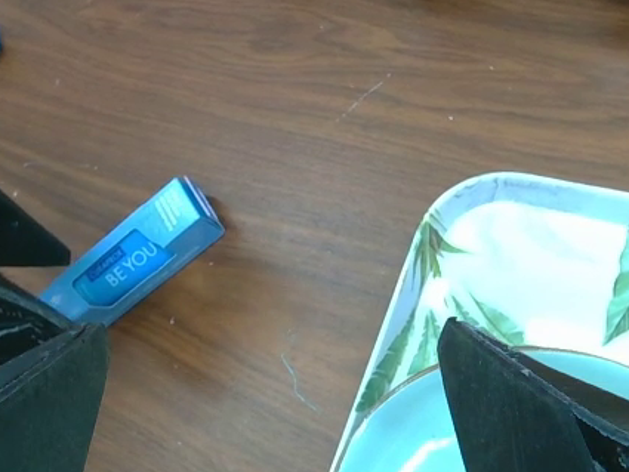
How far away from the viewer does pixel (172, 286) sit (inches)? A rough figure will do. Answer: 15 in
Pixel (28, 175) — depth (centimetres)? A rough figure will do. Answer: 47 cm
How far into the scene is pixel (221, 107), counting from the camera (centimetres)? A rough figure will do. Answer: 42 cm
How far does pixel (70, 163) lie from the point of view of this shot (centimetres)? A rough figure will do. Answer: 46 cm
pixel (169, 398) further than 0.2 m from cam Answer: Yes
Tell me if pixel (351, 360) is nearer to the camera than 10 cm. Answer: No
